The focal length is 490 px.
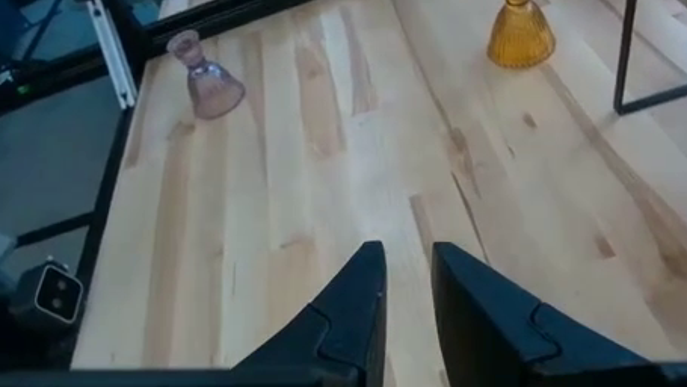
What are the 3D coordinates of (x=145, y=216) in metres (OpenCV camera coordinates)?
(-0.206, 0.024, 0.527)

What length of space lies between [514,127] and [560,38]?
0.137 meters

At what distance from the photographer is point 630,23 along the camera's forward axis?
1.151 feet

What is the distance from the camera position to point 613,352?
60 mm

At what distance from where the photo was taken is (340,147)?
0.501m

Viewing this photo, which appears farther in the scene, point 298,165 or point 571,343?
point 298,165

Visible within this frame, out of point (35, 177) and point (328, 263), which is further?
point (35, 177)

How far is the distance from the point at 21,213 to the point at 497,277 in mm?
2446

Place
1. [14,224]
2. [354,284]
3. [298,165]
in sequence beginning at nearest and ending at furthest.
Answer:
[354,284], [298,165], [14,224]

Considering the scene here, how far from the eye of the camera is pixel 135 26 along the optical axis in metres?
0.718

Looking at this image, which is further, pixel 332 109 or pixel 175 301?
pixel 332 109

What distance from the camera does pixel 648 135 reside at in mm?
392

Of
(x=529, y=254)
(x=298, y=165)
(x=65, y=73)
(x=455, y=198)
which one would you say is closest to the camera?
(x=529, y=254)

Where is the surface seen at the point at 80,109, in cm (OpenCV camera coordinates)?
(-131.7, -42.3, 252.9)

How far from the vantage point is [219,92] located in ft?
1.953

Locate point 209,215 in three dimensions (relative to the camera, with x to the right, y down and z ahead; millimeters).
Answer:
(-133, 22, 499)

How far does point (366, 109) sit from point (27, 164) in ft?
7.753

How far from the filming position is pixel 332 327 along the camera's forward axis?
0.223 ft

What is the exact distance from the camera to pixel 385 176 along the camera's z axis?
0.458m

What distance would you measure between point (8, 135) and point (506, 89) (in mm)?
2833

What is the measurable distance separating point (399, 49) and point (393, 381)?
1.255 feet

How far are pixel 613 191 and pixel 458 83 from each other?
0.197 m

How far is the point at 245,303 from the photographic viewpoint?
41.9 cm
